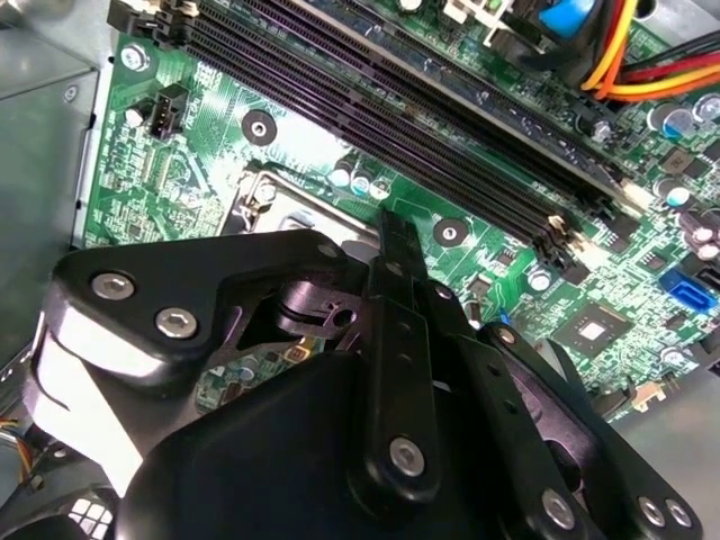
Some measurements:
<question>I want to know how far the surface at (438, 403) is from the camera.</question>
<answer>The depth of the surface at (438, 403) is 0.090 metres.</answer>
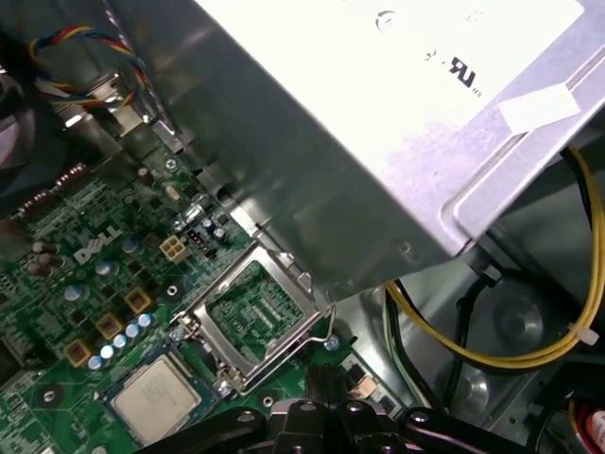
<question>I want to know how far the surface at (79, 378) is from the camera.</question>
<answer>The depth of the surface at (79, 378) is 0.183 metres.</answer>
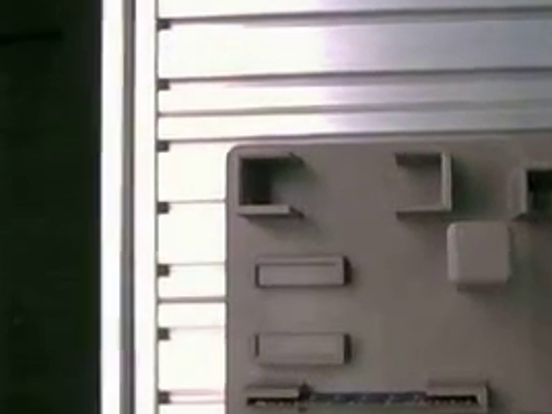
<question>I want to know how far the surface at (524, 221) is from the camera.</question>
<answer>The depth of the surface at (524, 221) is 0.486 metres.</answer>
